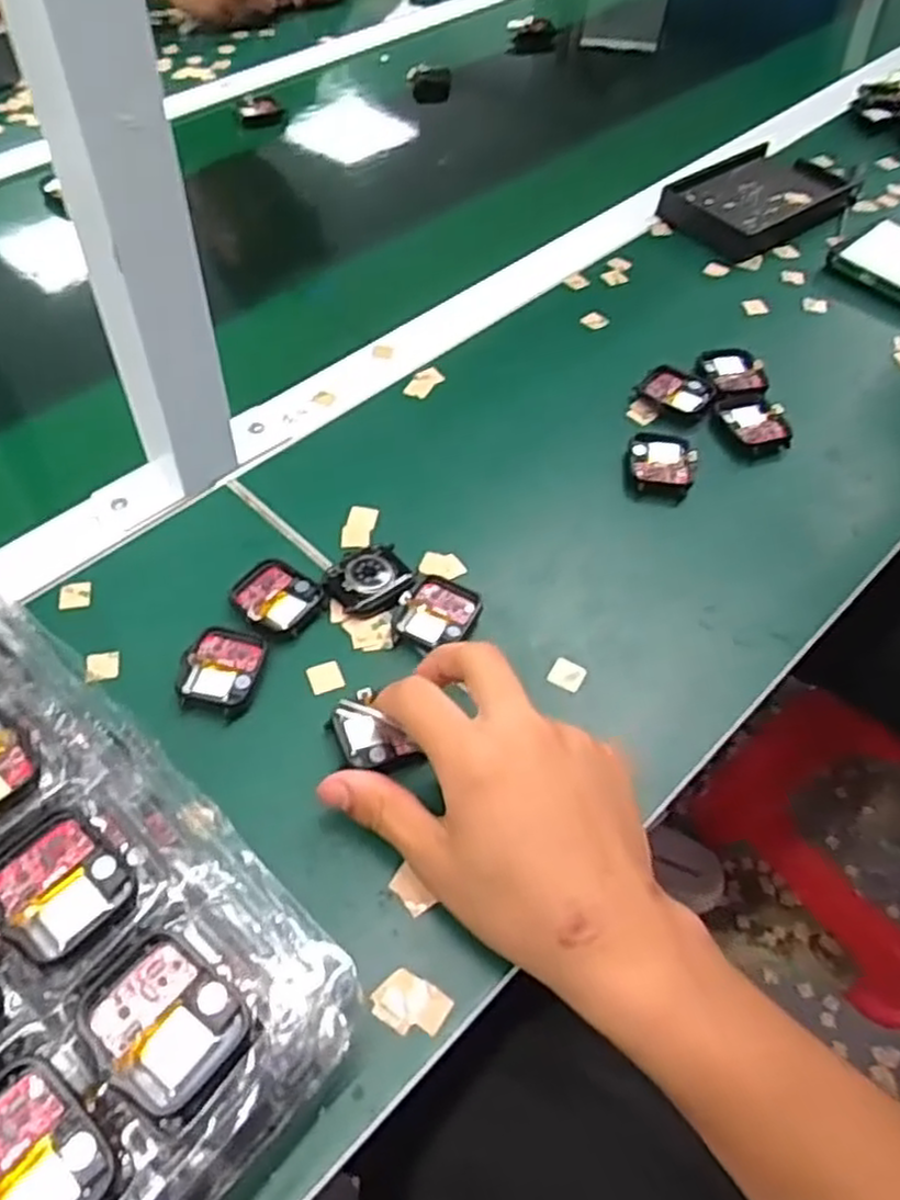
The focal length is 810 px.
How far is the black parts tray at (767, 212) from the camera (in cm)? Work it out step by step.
Edges: (656, 214), (855, 185)
True span ≈ 16.6 cm
Span in the image = sqrt((855 - 656)^2 + (214 - 185)^2) = 201 px
Depth = focal length * true span / span in the image = 810 * 16.6 / 201 = 66.9 cm
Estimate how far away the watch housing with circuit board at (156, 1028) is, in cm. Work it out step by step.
Edges: (210, 970), (113, 1085)
True span ≈ 4.4 cm
Span in the image = sqrt((210 - 113)^2 + (1085 - 970)^2) = 150 px
Depth = focal length * true span / span in the image = 810 * 4.4 / 150 = 23.8 cm
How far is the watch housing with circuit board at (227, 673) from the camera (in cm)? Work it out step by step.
Edges: (231, 629), (208, 710)
True span ≈ 4.1 cm
Span in the image = sqrt((231 - 208)^2 + (710 - 629)^2) = 84 px
Depth = focal length * true span / span in the image = 810 * 4.1 / 84 = 39.5 cm
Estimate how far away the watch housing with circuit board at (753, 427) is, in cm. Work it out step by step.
Edges: (718, 427), (791, 427)
True span ≈ 4.6 cm
Span in the image = 791 - 718 = 73 px
Depth = focal length * true span / span in the image = 810 * 4.6 / 73 = 51.0 cm
